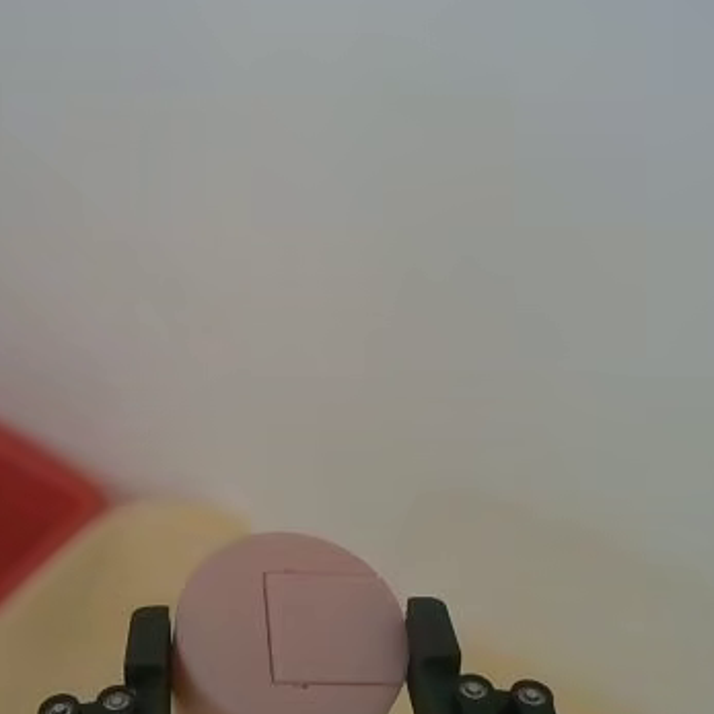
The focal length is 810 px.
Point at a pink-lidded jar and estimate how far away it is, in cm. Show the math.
Location: (280, 630)
Edge pixels: (175, 673), (403, 675)
Size in pixels = sqrt((403 - 175)^2 + (675 - 673)^2) = 228 px
Actual size: about 4.4 cm
Depth = focal length * actual size / size in pixels = 810 * 4.4 / 228 = 15.6 cm
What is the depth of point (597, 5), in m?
0.20
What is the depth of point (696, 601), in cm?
27.7
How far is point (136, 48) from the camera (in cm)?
25.5
